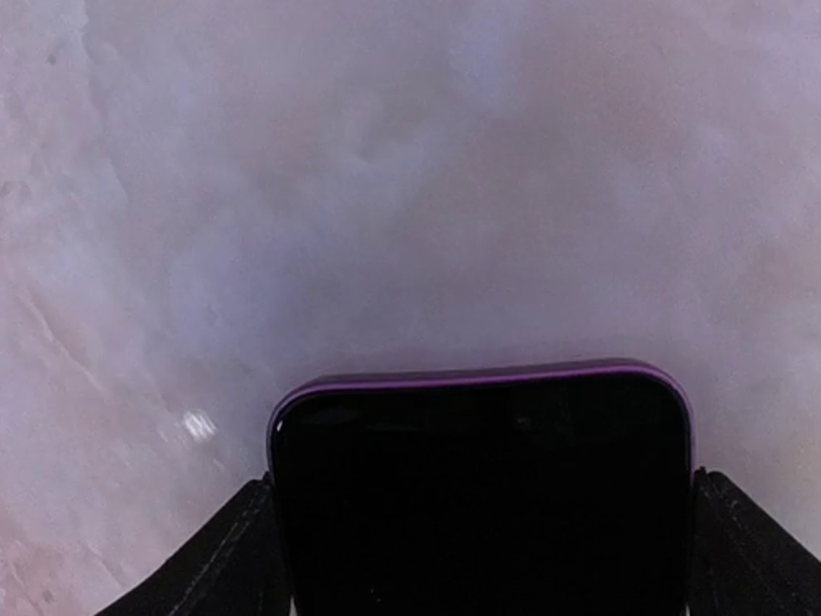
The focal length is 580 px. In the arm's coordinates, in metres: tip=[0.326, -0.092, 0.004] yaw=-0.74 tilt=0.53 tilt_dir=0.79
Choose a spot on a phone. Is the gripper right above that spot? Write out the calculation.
Phone: pixel (499, 495)
Spot straight below the gripper: (485, 513)
Gap right in the picture ≈ 0.002 m
Gap up in the picture ≈ 0.005 m
Picture right, in the arm's axes = (cos(yaw), sin(yaw)) = (cos(-0.74), sin(-0.74)) = (0.738, -0.674)
Picture up, in the arm's axes = (-sin(yaw), cos(yaw)) = (0.674, 0.738)
Move = gap right × picture right + gap up × picture up = 0.002 × (0.738, -0.674) + 0.005 × (0.674, 0.738) = (0.005, 0.002) m
Goal = tip + move = (0.326, -0.092) + (0.005, 0.002) = (0.331, -0.090) m
Length of the move = √(0.005² + 0.002²) = 0.005 m
Lined up (within 0.02 m)? 0.005 < 0.02, so yes
